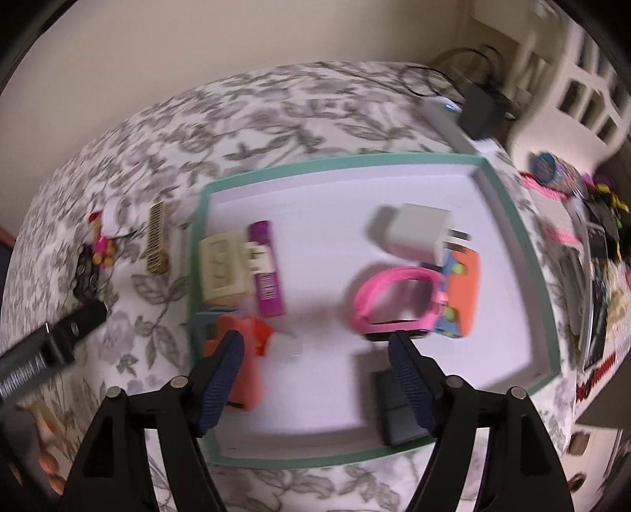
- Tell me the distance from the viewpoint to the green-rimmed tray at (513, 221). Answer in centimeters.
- 17.3 cm
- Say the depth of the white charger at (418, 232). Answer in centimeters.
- 16.1 cm
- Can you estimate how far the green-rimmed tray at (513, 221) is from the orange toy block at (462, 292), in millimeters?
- 109 mm
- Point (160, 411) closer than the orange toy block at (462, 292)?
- Yes
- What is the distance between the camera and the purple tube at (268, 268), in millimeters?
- 177 mm
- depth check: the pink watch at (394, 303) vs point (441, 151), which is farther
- Point (441, 151)
